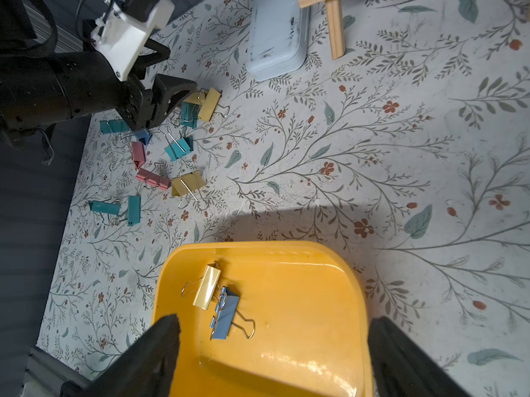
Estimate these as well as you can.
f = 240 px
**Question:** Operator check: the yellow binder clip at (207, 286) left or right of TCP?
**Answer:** Left.

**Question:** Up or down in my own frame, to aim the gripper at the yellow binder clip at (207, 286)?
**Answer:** Down.

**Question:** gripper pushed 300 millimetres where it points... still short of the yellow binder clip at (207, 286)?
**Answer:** No.

